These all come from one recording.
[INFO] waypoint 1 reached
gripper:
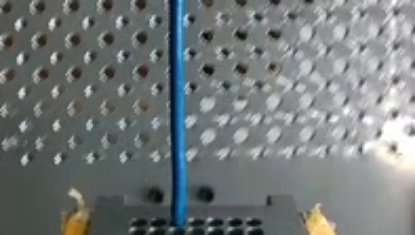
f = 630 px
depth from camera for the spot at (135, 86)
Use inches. 14.9
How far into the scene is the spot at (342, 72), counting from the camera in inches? 15.1
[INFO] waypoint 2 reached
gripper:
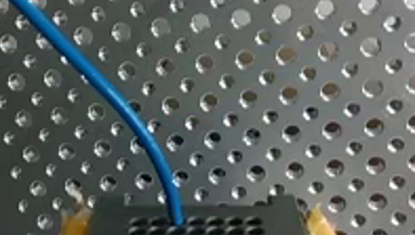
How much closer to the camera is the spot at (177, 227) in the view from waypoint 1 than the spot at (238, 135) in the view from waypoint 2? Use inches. 7.8
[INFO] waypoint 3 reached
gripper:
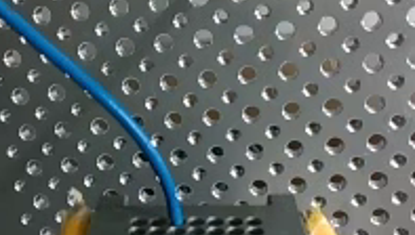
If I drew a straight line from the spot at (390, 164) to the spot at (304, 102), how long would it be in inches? 2.1
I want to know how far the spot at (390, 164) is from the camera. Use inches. 12.6
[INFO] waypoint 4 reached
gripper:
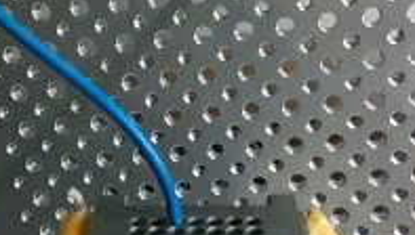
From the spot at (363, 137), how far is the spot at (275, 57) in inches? 2.4
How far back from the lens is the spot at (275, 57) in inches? 12.3
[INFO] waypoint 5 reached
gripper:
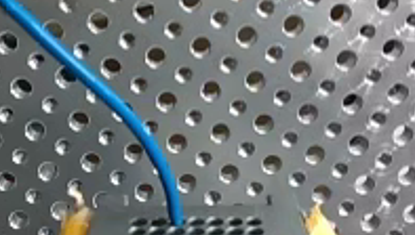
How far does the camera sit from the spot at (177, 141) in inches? 11.5
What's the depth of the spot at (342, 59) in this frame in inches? 11.3
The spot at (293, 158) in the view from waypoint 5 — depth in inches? 11.4
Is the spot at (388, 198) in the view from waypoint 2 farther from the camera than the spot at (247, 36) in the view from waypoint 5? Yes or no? yes
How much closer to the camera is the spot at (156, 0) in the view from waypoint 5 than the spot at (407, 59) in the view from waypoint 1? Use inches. 4.7
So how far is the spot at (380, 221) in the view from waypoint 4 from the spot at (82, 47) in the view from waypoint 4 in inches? 7.0
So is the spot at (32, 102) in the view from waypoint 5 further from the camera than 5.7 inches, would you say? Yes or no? yes
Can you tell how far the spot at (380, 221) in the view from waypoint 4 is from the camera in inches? 13.0
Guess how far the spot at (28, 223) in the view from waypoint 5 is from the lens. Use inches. 11.5
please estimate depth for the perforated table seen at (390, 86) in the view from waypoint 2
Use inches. 12.3
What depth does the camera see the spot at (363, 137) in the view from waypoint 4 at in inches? 12.5
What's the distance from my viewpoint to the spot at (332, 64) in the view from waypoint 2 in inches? 12.3
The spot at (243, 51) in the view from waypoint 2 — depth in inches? 12.4
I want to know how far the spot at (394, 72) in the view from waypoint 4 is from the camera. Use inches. 12.3
